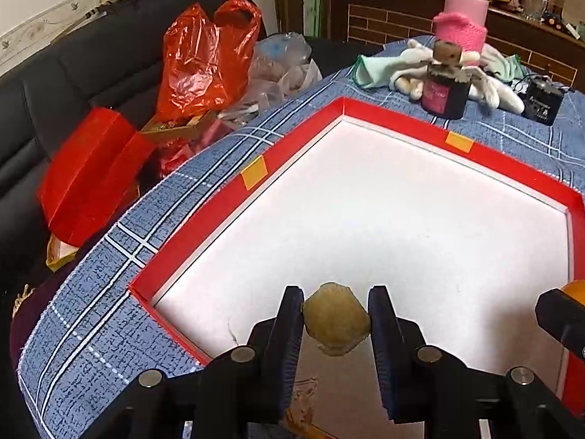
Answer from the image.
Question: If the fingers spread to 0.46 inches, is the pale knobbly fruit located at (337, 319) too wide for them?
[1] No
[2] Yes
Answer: [2] Yes

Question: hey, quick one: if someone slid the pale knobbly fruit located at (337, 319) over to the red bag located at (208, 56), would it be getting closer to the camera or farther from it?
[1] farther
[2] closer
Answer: [1] farther

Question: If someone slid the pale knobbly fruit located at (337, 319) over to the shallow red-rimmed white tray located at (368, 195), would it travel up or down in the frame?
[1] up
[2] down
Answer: [1] up

